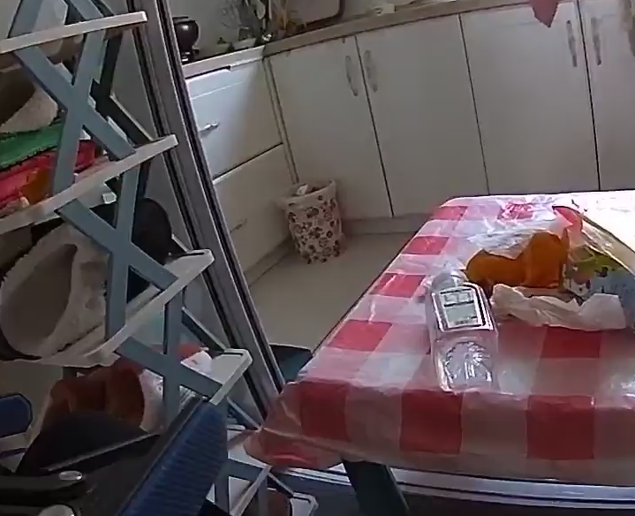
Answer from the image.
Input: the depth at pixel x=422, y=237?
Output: 766mm
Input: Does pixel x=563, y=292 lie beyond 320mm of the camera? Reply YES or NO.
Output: YES
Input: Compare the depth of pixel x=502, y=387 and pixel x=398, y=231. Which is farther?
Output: Pixel x=398, y=231
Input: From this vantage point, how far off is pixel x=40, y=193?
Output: 551mm
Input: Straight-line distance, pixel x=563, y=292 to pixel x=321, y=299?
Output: 1211mm
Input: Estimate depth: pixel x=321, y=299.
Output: 1672mm
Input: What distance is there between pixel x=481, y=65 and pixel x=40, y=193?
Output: 1378mm
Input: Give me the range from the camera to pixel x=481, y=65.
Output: 1539mm
